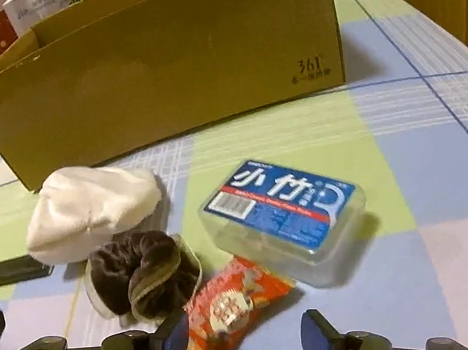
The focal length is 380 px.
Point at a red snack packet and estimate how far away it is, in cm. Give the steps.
Pixel: (226, 307)
Edge pixels: (201, 288), (248, 330)
Apparent size = sqrt((248 - 201)^2 + (330 - 288)^2) = 63 px
Physical size ≈ 3.3 cm
Distance = focal length * physical size / apparent size = 380 * 3.3 / 63 = 19.9 cm
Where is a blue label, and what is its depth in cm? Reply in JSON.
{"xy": [293, 205], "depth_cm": 19.9}
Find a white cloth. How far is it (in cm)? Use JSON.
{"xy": [83, 205], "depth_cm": 23.5}
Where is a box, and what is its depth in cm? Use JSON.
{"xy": [201, 39], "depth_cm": 27.3}
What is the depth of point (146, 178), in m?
0.272
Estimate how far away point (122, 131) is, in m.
0.323
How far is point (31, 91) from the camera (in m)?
0.271
